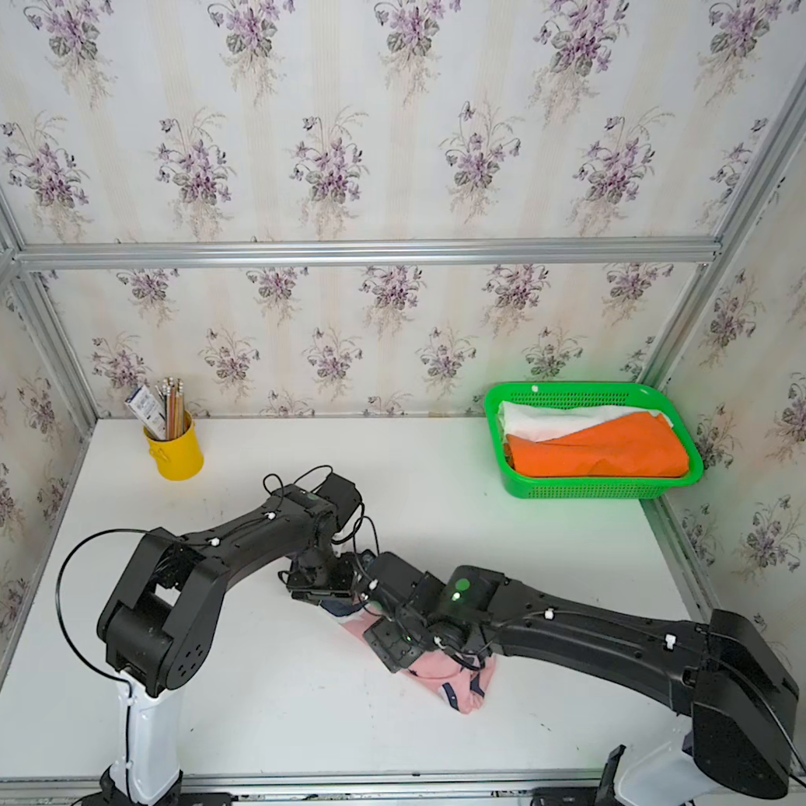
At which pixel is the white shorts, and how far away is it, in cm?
(537, 425), 112.4 cm
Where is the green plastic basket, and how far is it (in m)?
(527, 486), 1.038 m
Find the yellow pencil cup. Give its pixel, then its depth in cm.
(180, 458), 106.2 cm
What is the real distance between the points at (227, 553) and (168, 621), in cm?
8.3
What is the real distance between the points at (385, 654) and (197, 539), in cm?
31.9
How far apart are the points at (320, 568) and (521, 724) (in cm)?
38.4
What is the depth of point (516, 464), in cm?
104.1
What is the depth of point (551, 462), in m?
1.044
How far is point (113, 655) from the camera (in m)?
0.538
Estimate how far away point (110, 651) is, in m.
0.541
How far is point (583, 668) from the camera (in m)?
0.497
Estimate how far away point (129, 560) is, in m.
0.537
